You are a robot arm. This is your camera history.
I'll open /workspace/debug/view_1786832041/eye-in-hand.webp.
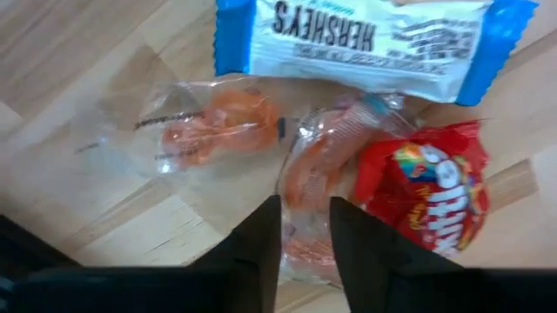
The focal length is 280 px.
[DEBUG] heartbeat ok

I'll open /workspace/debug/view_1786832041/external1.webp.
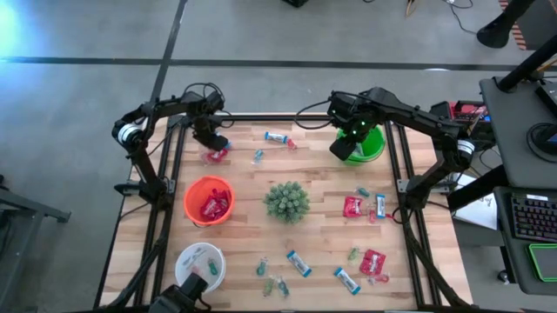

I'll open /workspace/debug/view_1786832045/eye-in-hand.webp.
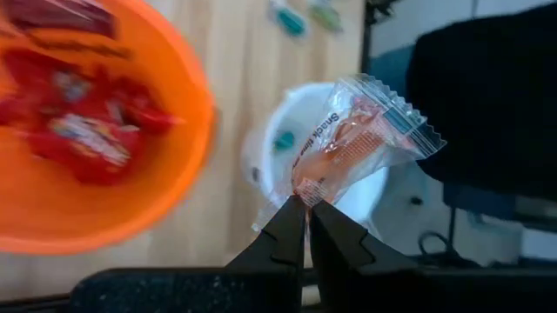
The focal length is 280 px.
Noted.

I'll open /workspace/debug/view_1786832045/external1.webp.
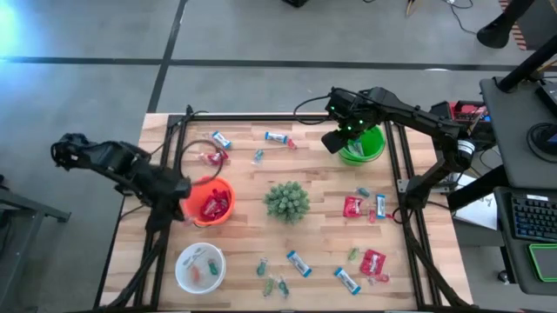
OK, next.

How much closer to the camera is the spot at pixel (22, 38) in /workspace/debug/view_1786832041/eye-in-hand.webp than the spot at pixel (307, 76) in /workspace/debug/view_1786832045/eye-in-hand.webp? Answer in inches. 12.0 inches
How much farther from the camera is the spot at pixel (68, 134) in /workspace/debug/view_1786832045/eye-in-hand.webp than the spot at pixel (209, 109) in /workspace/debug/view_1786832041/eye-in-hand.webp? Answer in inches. 4.9 inches
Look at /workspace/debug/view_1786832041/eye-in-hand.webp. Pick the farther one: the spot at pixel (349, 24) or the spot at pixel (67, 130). the spot at pixel (67, 130)
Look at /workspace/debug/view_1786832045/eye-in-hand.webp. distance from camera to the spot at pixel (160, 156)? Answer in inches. about 10.2 inches
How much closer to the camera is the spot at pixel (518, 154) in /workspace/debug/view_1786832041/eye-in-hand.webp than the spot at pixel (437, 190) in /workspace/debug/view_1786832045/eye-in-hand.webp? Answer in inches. 65.8 inches
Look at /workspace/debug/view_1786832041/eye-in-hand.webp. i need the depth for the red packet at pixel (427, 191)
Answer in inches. about 3.6 inches
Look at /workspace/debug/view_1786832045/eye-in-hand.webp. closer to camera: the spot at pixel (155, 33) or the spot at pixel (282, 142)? the spot at pixel (155, 33)
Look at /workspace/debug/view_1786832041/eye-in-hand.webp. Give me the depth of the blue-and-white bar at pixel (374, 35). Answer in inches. about 3.2 inches
